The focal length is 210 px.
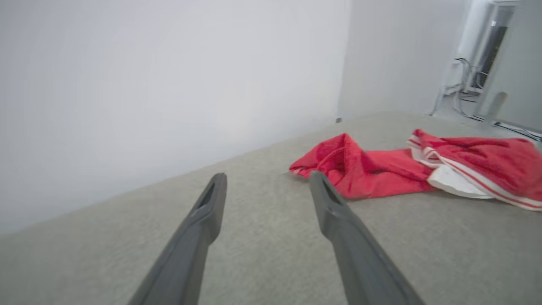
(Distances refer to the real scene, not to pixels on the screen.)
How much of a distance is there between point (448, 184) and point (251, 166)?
256 millimetres

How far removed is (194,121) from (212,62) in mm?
131

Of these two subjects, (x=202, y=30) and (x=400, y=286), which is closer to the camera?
(x=400, y=286)

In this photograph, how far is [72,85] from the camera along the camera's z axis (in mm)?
324

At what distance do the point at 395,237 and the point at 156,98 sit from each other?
438 mm

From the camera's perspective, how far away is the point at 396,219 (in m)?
0.228

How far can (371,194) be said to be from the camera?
0.847 feet

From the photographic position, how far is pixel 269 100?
0.549 m

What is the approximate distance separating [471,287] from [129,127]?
0.519 m

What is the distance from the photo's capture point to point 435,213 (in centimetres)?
22.9

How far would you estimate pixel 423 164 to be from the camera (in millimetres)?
283

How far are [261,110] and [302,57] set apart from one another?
18.3 centimetres

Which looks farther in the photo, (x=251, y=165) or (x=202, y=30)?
(x=202, y=30)

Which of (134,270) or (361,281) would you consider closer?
(361,281)

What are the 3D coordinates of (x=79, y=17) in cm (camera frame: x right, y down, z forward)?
(-28.9, -19.8, 29.7)

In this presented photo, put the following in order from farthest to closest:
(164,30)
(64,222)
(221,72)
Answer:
(221,72) > (164,30) > (64,222)

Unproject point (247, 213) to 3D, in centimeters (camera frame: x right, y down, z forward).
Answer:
(-2.6, 7.6, 23.9)

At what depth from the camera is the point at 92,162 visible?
376 mm

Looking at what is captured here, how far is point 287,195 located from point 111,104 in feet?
1.142

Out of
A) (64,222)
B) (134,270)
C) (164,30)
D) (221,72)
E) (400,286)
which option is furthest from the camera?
(221,72)

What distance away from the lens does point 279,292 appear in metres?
0.171

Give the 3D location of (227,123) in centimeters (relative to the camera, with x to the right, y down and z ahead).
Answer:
(-10.4, -5.9, 50.4)

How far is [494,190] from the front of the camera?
0.242 m
